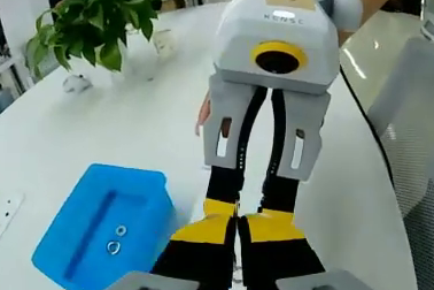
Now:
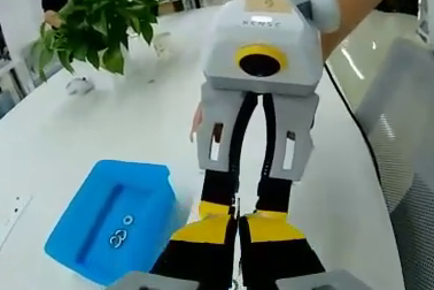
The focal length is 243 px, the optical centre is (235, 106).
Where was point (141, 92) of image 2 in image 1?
[140, 90]
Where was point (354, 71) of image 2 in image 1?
[356, 71]
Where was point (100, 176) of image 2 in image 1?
[92, 181]
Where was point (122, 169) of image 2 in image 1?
[115, 175]
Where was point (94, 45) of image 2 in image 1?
[90, 40]
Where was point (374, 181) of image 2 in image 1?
[387, 185]
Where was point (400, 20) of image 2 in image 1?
[403, 20]
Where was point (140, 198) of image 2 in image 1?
[135, 205]
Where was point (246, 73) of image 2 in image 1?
[261, 68]
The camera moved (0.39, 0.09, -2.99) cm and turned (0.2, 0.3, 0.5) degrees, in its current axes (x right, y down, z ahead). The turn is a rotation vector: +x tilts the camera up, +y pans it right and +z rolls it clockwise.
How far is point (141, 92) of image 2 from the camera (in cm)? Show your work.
Match in image 1: (140, 90)
Lens distortion: too large to triangulate
Depth ≈ 60.1 cm
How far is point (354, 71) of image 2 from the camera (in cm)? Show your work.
Match in image 1: (356, 71)
Lens distortion: too large to triangulate
Depth ≈ 228.9 cm
